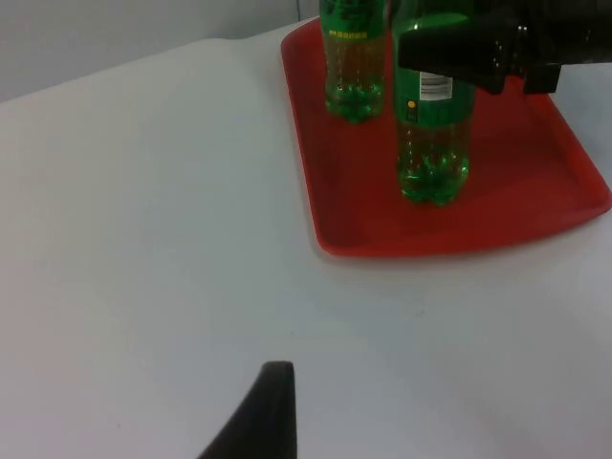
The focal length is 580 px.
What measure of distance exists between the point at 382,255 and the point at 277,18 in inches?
16.90

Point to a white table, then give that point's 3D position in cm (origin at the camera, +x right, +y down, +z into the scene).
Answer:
(143, 240), at (-15.0, 0.1, 53.1)

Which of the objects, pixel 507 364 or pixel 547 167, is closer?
pixel 507 364

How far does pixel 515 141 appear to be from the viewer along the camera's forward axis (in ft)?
1.88

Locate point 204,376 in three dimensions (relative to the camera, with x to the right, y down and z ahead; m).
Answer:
(-0.079, 0.102, 0.439)

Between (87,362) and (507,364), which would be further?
(87,362)

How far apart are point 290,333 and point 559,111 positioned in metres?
0.37

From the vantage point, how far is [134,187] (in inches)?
22.70

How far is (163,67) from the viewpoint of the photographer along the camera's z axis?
2.323 ft

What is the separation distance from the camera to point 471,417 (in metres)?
0.40

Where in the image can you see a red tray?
(496,224)

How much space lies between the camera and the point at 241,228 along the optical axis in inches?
20.92

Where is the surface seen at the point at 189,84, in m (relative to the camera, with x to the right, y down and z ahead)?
(-0.139, -0.180, 0.682)

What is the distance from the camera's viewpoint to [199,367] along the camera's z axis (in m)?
0.44

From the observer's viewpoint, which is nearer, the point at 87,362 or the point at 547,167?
the point at 87,362

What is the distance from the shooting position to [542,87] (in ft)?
1.34

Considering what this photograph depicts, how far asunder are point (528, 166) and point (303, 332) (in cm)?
26.8

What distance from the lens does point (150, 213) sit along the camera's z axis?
0.55m

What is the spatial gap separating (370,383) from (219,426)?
35.0 centimetres
